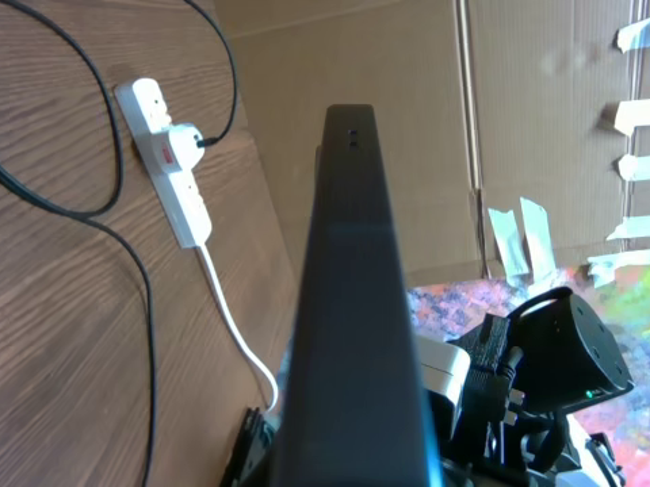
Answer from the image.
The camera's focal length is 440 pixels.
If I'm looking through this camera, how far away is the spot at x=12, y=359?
The camera is 33.7 cm from the spot at x=12, y=359.
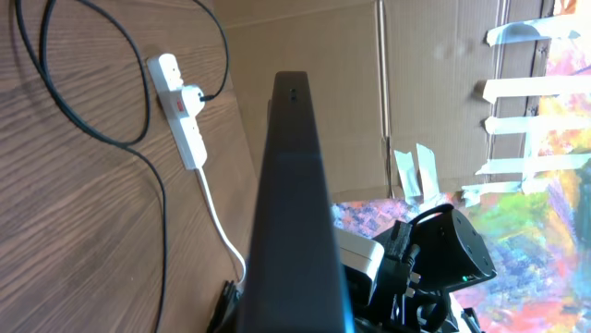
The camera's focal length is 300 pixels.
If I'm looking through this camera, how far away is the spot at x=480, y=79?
The camera is 83.7 cm from the spot at x=480, y=79.
